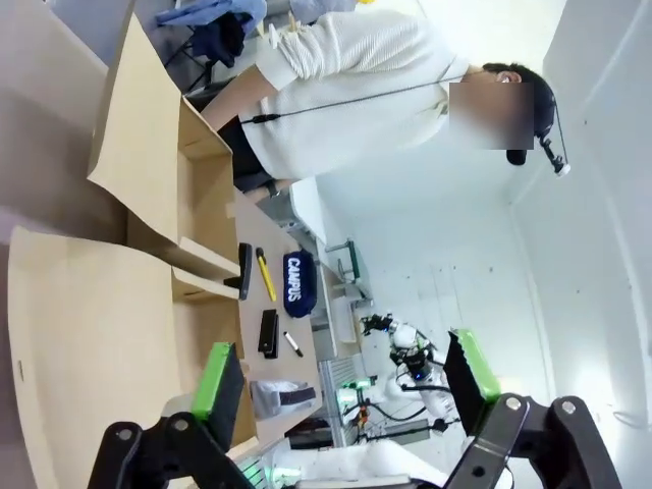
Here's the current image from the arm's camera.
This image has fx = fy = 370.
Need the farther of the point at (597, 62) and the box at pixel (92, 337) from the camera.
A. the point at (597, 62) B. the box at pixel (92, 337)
A. the point at (597, 62)
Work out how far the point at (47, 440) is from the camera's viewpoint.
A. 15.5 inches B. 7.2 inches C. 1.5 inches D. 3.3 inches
B. 7.2 inches
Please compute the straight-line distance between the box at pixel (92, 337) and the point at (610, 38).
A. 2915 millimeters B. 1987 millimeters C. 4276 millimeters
A. 2915 millimeters
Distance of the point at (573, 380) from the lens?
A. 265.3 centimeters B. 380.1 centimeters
A. 265.3 centimeters
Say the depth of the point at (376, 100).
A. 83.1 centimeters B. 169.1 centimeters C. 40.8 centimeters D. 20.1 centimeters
A. 83.1 centimeters
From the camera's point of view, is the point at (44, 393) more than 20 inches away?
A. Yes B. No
B. No
